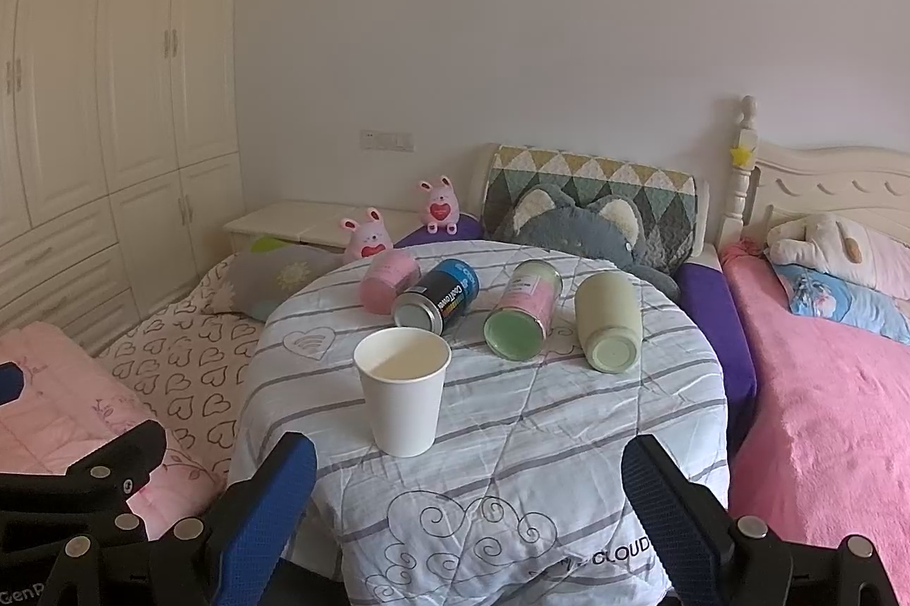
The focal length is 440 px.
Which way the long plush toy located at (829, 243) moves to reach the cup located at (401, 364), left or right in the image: left.
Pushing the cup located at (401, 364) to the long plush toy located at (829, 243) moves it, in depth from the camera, farther
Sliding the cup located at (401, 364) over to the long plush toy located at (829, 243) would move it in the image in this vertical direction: up.
